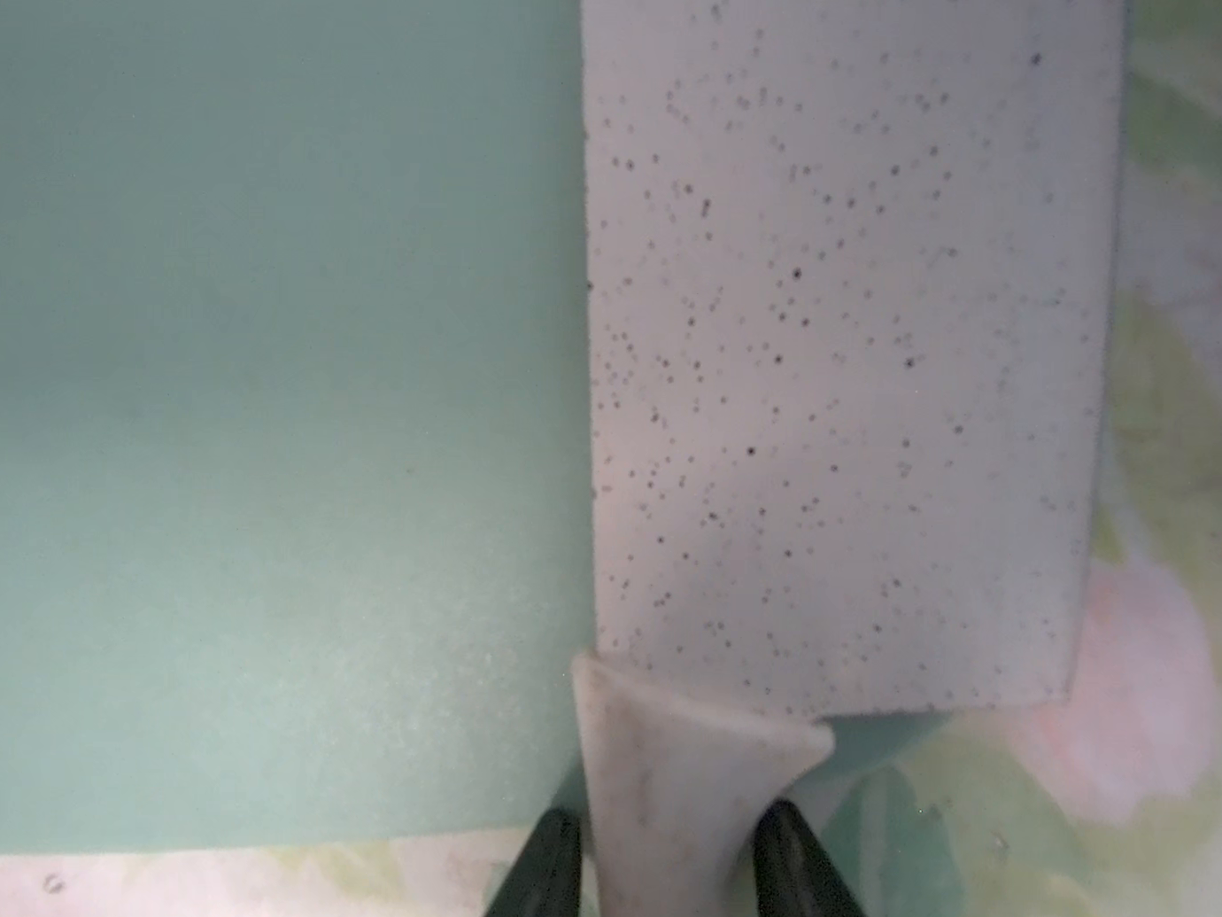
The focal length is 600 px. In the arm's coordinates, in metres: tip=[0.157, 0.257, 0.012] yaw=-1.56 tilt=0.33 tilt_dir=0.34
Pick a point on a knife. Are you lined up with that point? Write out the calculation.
Knife: pixel (844, 332)
Where the gripper would land: (676, 821)
Gap right in the picture ≈ 0.023 m
Gap up in the picture ≈ 0.071 m
Picture right, in the arm's axes = (cos(yaw), sin(yaw)) = (cos(-1.56), sin(-1.56)) = (0.011, -1.000)
Picture up, in the arm's axes = (-sin(yaw), cos(yaw)) = (1.000, 0.011)
Move = gap right × picture right + gap up × picture up = 0.023 × (0.011, -1.000) + 0.071 × (1.000, 0.011) = (0.071, -0.022) m
Target = tip + move = (0.157, 0.257) + (0.071, -0.022) = (0.228, 0.235) m
Distance to move = √(0.071² + (-0.022)²) = 0.074 m
Lined up (within 0.02 m)? 0.074 ≥ 0.02, so no
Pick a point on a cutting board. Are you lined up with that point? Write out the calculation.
Cutting board: pixel (163, 396)
Where the gripper would land: (676, 821)
Gap right in the picture ≈ -0.080 m
Gap up in the picture ≈ 0.061 m
Picture right, in the arm's axes = (cos(yaw), sin(yaw)) = (cos(-1.56), sin(-1.56)) = (0.011, -1.000)
Picture up, in the arm's axes = (-sin(yaw), cos(yaw)) = (1.000, 0.011)
Move = gap right × picture right + gap up × picture up = -0.080 × (0.011, -1.000) + 0.061 × (1.000, 0.011) = (0.060, 0.081) m
Target = tip + move = (0.157, 0.257) + (0.060, 0.081) = (0.217, 0.338) m
Distance to move = √(0.060² + 0.081²) = 0.101 m
Lined up (within 0.02 m)? 0.101 ≥ 0.02, so no
